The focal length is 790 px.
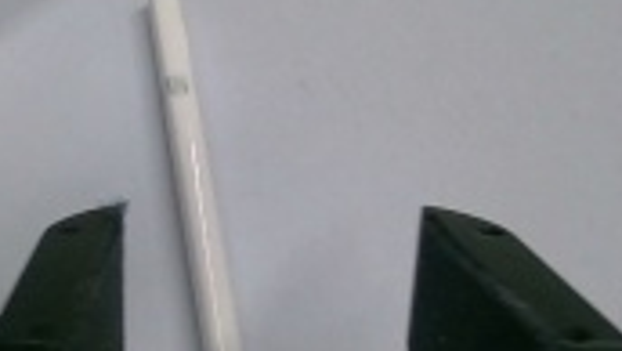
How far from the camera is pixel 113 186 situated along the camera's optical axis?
0.161 metres

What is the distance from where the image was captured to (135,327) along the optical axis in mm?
143

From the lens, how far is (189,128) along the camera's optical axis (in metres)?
0.173

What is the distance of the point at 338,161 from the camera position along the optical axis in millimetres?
181

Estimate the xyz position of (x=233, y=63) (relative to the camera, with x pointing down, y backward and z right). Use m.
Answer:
(-0.027, -0.192, -0.020)

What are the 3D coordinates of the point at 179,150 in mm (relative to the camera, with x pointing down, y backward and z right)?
(-5, -170, -29)

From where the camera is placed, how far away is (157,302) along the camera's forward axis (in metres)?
0.147

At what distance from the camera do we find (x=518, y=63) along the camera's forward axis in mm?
218

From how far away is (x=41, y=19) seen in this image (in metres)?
0.185

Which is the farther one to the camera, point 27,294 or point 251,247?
point 251,247

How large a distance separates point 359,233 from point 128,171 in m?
0.051

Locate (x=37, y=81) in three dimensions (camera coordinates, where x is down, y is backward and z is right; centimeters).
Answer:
(-2.1, -17.3, -6.2)

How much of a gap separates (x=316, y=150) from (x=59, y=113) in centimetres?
5.8

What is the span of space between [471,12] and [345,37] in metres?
0.041

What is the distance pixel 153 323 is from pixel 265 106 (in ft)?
0.207

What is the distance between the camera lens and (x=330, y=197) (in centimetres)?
17.4

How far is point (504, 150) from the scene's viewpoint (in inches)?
7.73

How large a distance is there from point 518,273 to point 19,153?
112 millimetres

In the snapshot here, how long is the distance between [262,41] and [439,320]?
0.119 metres
